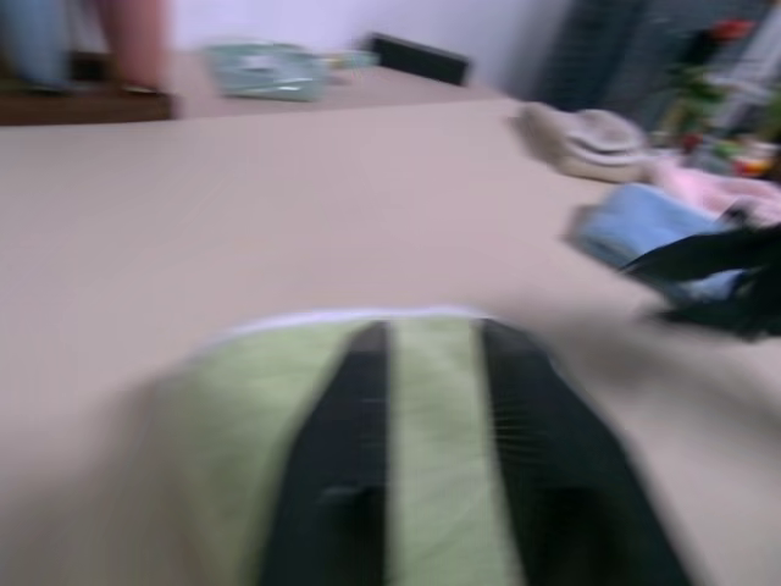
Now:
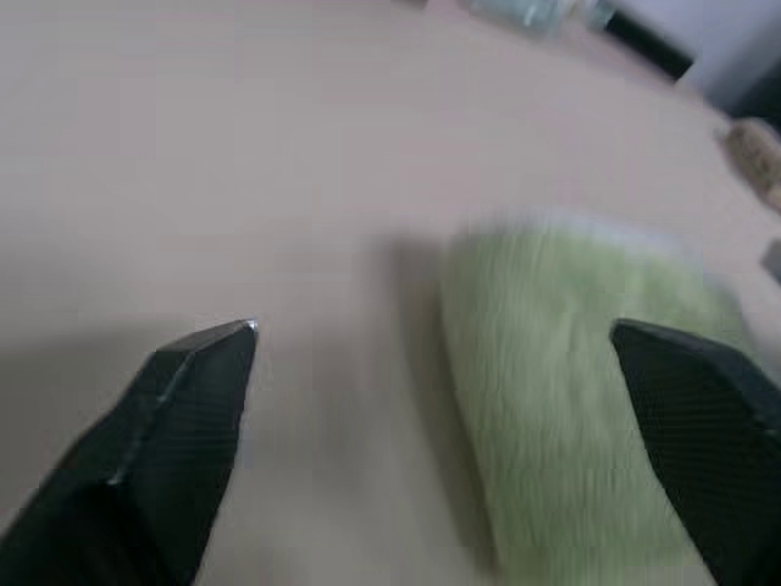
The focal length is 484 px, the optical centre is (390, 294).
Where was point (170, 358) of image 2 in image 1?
on the gripper
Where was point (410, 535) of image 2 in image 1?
out of view
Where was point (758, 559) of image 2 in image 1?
on the gripper
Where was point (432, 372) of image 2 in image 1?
[168, 553]
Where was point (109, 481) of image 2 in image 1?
out of view
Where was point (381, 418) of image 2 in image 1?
out of view
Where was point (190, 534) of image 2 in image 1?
on the gripper
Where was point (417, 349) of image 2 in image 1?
[150, 534]
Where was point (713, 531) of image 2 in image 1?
on the gripper
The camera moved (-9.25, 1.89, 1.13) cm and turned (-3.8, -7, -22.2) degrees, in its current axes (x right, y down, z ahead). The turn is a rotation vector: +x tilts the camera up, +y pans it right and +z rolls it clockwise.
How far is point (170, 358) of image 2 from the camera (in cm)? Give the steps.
In image 1: it moves with the camera, so can't triangulate
Depth ~ 7.1 cm
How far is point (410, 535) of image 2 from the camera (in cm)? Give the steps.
In image 1: out of view, so can't triangulate
Depth ~ 12.4 cm
